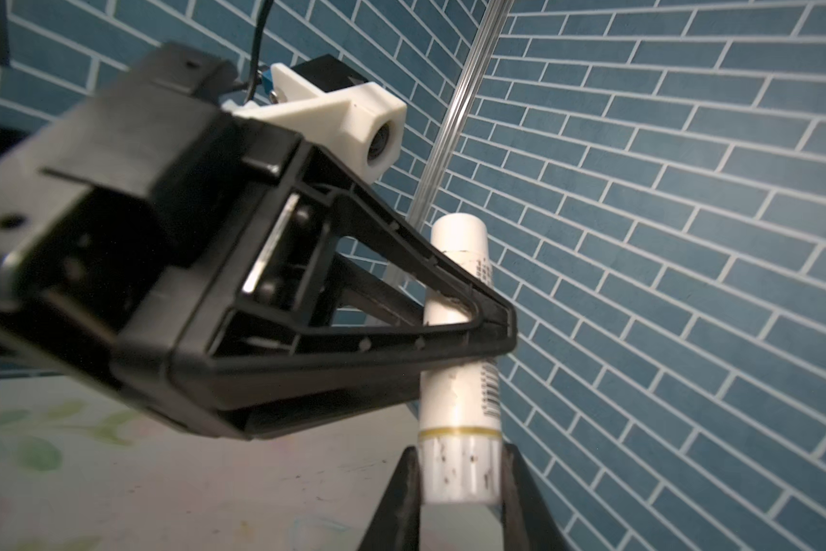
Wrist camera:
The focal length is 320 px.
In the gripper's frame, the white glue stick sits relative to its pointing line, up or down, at 0.02 meters up.
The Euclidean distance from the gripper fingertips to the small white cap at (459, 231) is 0.07 meters.
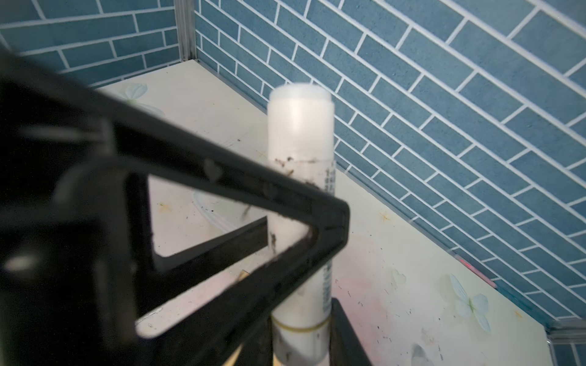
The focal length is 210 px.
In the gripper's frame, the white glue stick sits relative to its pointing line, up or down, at 0.08 meters up.
